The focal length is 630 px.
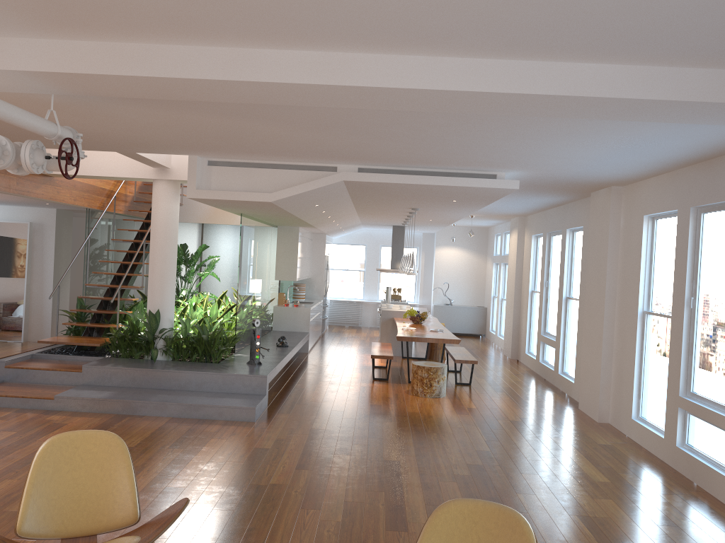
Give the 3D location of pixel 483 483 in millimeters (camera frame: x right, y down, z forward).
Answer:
(950, 1675, 4943)

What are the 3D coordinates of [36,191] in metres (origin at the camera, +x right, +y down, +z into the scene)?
(-3.95, -0.96, 7.61)

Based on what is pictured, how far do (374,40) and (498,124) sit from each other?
156 cm

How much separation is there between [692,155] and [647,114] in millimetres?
1877

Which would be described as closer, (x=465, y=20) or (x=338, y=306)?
(x=465, y=20)

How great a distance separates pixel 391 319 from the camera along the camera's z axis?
1153 cm

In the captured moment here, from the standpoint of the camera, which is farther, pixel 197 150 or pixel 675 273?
pixel 197 150

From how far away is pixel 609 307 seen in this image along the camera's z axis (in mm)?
7156

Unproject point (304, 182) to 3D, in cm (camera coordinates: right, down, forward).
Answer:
(-61, -94, 660)

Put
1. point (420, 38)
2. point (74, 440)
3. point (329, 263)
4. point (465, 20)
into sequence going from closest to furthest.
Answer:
point (465, 20), point (420, 38), point (74, 440), point (329, 263)

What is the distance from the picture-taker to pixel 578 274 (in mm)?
8893

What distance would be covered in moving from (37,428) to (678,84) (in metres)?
5.83

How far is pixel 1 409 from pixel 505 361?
26.7 feet

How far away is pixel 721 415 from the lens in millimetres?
4881

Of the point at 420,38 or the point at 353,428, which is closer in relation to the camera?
the point at 420,38

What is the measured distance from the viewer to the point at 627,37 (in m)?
2.90

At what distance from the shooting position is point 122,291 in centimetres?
892

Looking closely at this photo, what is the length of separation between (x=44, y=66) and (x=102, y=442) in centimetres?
202

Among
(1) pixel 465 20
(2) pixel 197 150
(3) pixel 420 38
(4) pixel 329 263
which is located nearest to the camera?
(1) pixel 465 20

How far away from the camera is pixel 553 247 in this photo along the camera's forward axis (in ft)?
33.2

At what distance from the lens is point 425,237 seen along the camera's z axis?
16.3 m

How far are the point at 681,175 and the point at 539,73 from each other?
317 centimetres

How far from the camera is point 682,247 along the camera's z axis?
565 cm
